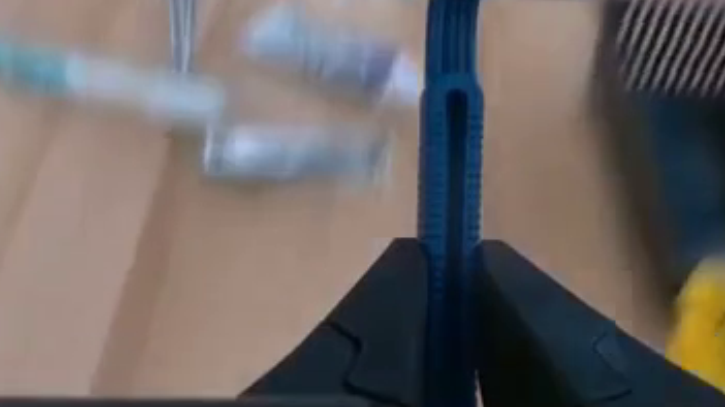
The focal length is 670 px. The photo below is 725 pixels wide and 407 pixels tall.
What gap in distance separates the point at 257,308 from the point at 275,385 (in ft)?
0.624

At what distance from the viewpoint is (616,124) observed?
0.281m

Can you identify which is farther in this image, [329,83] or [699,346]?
[329,83]

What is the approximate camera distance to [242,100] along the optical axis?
306 mm

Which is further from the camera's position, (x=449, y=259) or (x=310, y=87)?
(x=310, y=87)

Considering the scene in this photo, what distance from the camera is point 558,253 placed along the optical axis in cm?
27.2

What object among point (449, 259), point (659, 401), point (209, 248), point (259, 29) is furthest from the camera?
point (259, 29)

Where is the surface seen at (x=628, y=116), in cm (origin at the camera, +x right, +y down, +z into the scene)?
(10.5, -3.4, 25.7)

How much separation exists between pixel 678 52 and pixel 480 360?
0.284 meters

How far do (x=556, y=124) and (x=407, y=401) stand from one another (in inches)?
10.64

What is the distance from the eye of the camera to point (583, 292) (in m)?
0.263

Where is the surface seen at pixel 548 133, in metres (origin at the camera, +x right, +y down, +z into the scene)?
(0.087, -0.033, 0.309)

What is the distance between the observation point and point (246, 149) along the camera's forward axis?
0.279 meters

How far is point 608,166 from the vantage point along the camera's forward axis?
299 millimetres

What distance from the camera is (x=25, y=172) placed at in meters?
0.275

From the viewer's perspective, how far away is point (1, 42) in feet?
1.017

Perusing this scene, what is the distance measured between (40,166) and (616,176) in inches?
9.59

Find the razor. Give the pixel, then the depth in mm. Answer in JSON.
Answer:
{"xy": [449, 104], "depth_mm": 103}
